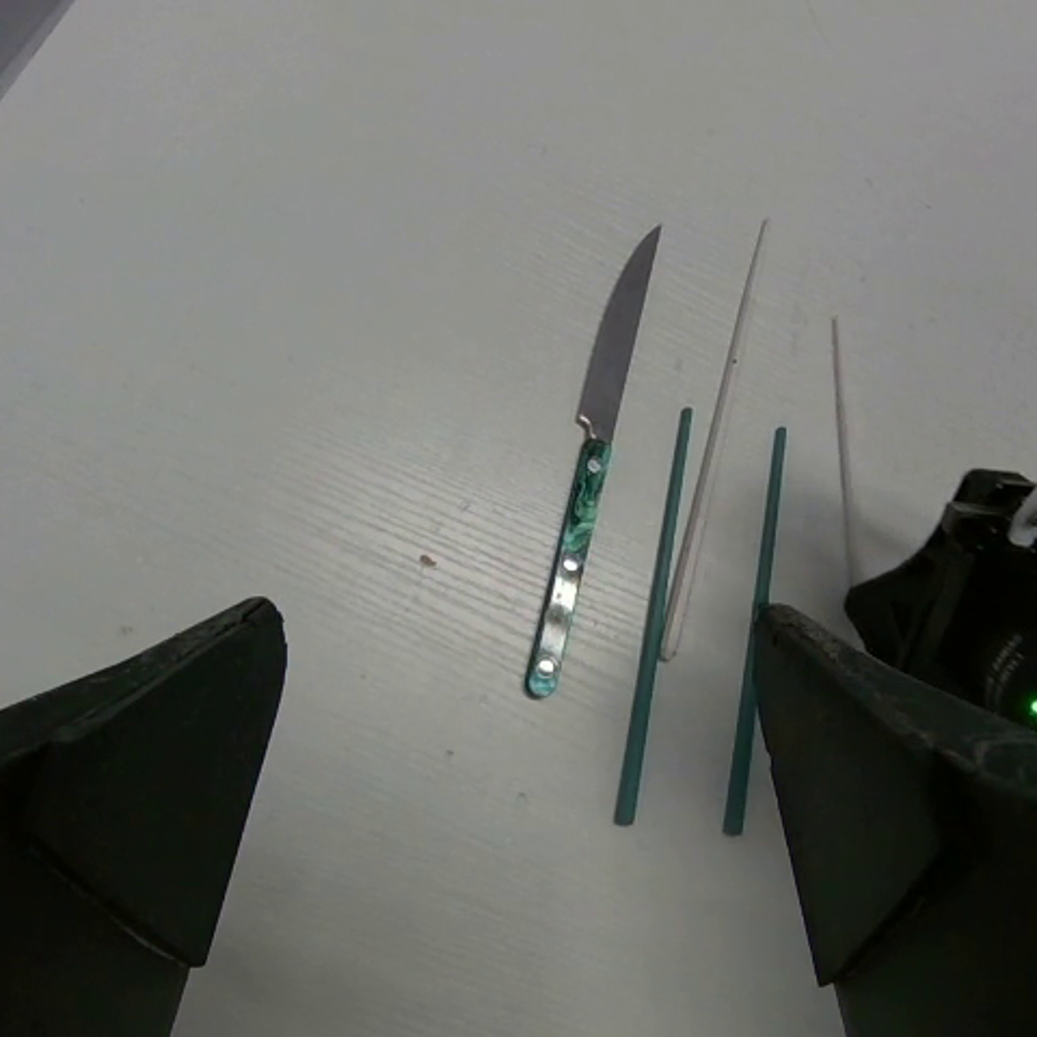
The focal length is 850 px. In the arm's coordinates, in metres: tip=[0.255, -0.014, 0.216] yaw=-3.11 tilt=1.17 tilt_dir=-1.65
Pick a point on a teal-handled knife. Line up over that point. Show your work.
Teal-handled knife: at (616, 335)
Spot straight below the gripper: (405, 699)
Gap right in the image ≈ 0.089 m
Gap up in the image ≈ 0.169 m
Image right, in the arm's axes = (cos(yaw), sin(yaw)) = (cos(-3.11), sin(-3.11)) = (-1.000, -0.032)
Image up, in the arm's axes = (-sin(yaw), cos(yaw)) = (0.032, -1.000)
Move = gap right * image right + gap up * image up = 0.089 * (-1.000, -0.032) + 0.169 * (0.032, -1.000) = (-0.084, -0.172) m
Goal = tip + move = (0.255, -0.014) + (-0.084, -0.172) = (0.171, -0.186) m
Length of the move = sqrt((-0.084)^2 + (-0.172)^2) = 0.191 m
Lined up to begin with (within 0.02 m)? 0.191 >= 0.02, so no
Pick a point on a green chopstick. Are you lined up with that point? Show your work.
Green chopstick: at (627, 804)
Spot straight below the gripper: (405, 699)
Gap right in the image ≈ 0.092 m
Gap up in the image ≈ -0.042 m
Image right, in the arm's axes = (cos(yaw), sin(yaw)) = (cos(-3.11), sin(-3.11)) = (-1.000, -0.032)
Image up, in the arm's axes = (-sin(yaw), cos(yaw)) = (0.032, -1.000)
Move = gap right * image right + gap up * image up = 0.092 * (-1.000, -0.032) + (-0.042) * (0.032, -1.000) = (-0.093, 0.039) m
Goal = tip + move = (0.255, -0.014) + (-0.093, 0.039) = (0.162, 0.025) m
Length of the move = sqrt((-0.093)^2 + 0.039^2) = 0.101 m
Lined up (within 0.02 m)? 0.101 >= 0.02, so no
